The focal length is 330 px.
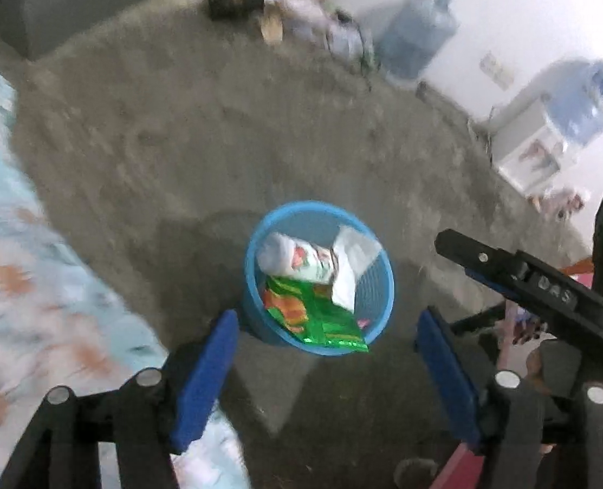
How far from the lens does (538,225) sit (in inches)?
49.04

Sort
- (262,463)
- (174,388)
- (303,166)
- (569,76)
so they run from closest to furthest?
(174,388), (262,463), (303,166), (569,76)

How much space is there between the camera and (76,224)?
0.57 meters

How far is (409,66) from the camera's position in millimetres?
1201

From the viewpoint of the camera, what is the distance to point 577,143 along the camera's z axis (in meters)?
1.00

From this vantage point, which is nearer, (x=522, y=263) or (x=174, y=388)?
(x=174, y=388)

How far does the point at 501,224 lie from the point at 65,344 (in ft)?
4.28

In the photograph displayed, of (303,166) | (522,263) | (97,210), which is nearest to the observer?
(522,263)

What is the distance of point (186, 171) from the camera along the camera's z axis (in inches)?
28.19

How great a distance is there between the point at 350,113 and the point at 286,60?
0.30 metres

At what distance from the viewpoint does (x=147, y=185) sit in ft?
2.19

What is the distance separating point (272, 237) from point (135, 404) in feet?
1.39

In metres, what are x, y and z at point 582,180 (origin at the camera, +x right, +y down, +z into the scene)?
(1.435, -0.318, 1.245)

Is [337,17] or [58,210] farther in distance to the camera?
[337,17]

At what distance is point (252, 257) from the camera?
0.46 meters

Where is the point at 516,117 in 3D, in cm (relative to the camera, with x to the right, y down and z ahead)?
(101.6, -60.4, 126.8)

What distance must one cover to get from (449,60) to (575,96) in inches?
23.50

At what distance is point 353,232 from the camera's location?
561mm

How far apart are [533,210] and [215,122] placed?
140.1cm

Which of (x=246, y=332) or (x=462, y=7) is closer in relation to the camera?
(x=246, y=332)

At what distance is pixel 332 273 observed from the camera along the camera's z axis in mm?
521

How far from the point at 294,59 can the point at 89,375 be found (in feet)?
3.77

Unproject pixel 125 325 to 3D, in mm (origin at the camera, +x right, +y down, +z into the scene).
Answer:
(-125, 58, 209)
